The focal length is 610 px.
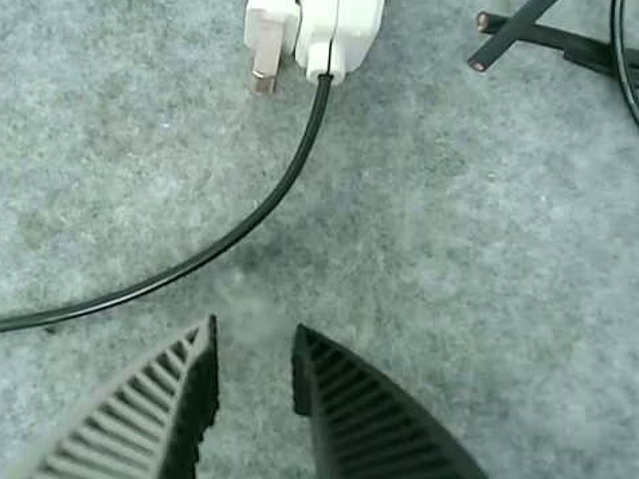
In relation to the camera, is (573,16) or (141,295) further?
(573,16)

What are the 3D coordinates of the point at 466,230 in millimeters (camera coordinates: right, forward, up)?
(34, 147, 2)

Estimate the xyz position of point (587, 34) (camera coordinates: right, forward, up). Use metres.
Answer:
(0.067, 0.160, 0.052)

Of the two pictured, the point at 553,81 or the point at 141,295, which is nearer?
the point at 141,295

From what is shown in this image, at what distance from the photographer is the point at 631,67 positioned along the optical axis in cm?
15.8

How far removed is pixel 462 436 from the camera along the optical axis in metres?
0.138

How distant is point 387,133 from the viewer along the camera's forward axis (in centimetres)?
14.9

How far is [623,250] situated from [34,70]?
0.481 ft

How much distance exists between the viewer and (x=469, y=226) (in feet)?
0.482

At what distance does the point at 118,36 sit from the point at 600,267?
128 millimetres

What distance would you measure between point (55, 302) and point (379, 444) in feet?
0.278

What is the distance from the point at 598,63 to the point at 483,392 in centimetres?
8.5

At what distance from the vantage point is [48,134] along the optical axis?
14.0 centimetres

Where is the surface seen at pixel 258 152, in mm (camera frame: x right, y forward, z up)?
(-15, 144, 21)

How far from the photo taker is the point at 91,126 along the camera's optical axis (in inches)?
5.57

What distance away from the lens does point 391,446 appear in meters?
0.086

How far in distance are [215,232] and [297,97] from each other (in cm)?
3.9

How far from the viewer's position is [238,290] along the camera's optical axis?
13.9cm

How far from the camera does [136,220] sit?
0.456 ft

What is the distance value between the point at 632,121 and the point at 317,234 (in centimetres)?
8.3
